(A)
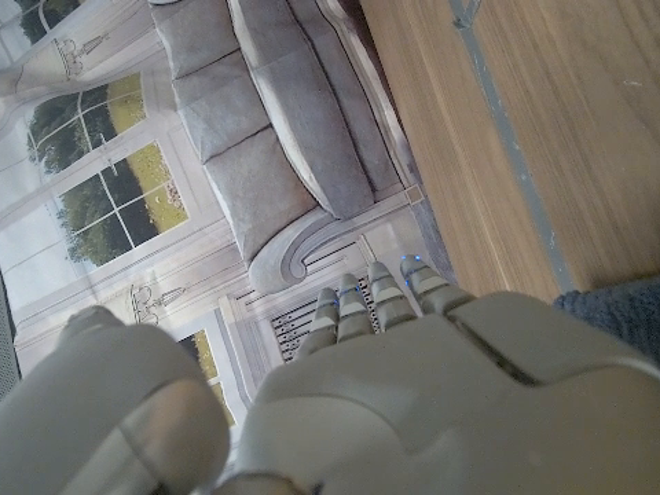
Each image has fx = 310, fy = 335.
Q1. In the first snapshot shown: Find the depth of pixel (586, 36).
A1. 18.1 centimeters

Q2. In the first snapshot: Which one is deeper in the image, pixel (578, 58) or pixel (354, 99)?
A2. Pixel (354, 99)

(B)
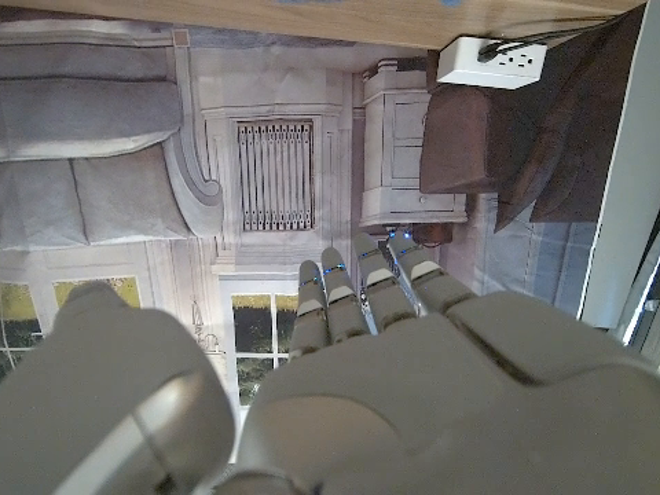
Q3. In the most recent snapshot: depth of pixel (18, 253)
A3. 53.2 centimeters

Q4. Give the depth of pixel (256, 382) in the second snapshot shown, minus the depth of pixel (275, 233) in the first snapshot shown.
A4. 9.5 centimeters

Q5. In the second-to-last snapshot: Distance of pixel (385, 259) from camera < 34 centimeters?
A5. No

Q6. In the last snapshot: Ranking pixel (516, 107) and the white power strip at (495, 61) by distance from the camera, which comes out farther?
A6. Pixel (516, 107)

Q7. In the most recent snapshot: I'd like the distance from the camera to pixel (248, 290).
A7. 61.2 centimeters

